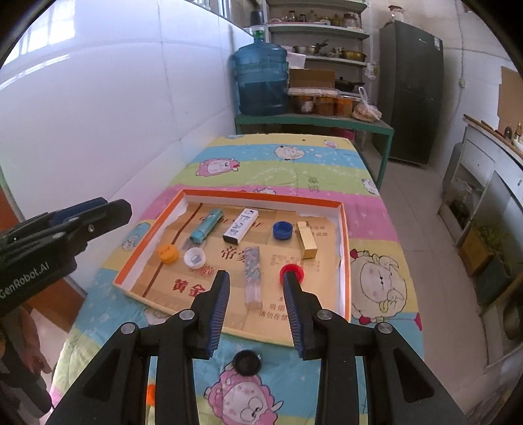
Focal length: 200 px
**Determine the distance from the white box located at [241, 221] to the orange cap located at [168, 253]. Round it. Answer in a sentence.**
The segment joining the white box located at [241, 221] and the orange cap located at [168, 253] has a length of 13 cm.

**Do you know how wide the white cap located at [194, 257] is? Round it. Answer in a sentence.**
Measured across, the white cap located at [194, 257] comes to 3 cm.

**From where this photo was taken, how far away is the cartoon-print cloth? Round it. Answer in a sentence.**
Looking through the camera, the cartoon-print cloth is about 50 cm away.

